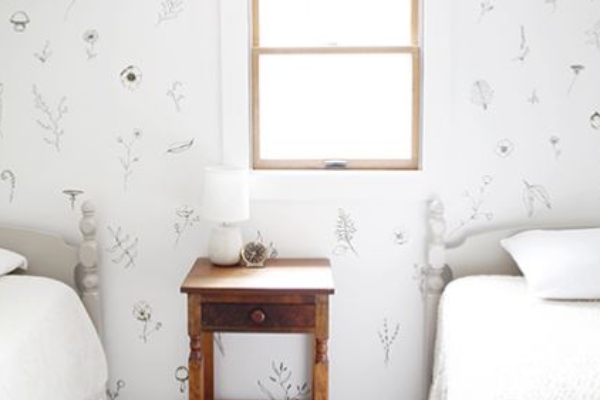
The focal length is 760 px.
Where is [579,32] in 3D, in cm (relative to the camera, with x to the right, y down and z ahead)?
(106, -64, 294)

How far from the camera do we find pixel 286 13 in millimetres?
3013

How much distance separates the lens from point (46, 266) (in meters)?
2.97

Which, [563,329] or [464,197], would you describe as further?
[464,197]

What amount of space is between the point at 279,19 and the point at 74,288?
136 cm

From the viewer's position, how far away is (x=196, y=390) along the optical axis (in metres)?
2.64

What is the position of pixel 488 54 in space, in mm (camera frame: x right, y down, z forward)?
(718, -556, 2942)

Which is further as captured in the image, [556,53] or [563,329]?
[556,53]

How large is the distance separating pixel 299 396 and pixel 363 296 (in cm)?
49

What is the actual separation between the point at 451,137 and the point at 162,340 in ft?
4.62

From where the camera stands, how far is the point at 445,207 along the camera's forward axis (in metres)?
3.02

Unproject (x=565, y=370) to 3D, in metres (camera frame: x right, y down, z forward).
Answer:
(0.68, 0.44, 2.01)

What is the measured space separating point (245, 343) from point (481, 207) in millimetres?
1081

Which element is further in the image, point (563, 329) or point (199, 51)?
point (199, 51)

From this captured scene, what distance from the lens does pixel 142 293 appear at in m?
3.04

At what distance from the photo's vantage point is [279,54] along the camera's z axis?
118 inches

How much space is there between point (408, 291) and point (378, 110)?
2.40 feet

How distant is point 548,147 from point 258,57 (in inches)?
46.4

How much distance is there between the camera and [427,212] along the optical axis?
3.01 meters

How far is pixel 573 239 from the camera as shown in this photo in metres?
2.77

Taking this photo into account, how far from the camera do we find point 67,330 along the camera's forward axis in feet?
8.79
